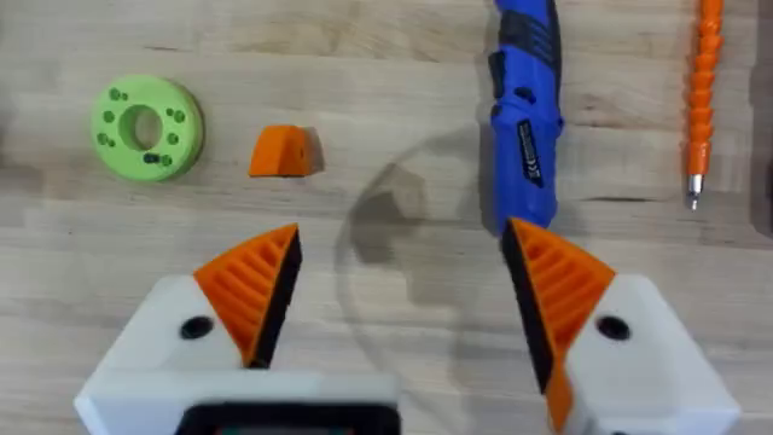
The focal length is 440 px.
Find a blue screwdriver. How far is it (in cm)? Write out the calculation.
Position in the image: (524, 109)
Endpoints: (490, 118), (561, 117)
Size in pixels = √((561 - 490)² + (118 - 117)²) = 71 px
Real size ≈ 5.3 cm
Depth = focal length · real size / size in pixels = 440 · 5.3 / 71 = 32.8 cm
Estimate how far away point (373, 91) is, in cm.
37.4
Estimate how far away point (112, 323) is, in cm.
40.1
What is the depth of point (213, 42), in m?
0.378
